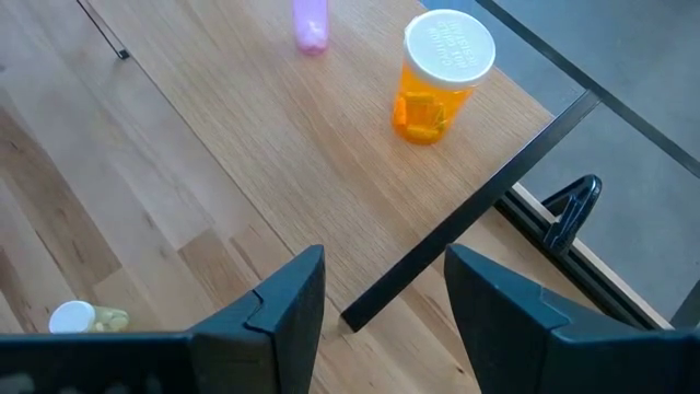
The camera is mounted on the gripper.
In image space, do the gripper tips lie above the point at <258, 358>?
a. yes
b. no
a
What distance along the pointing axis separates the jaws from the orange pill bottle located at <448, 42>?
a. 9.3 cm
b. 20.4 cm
a
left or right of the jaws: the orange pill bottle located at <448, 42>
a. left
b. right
b
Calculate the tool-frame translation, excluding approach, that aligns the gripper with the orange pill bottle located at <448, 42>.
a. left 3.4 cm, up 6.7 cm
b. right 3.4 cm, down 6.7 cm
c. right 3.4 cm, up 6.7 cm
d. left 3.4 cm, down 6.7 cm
c
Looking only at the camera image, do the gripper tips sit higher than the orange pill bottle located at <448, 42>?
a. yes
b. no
b
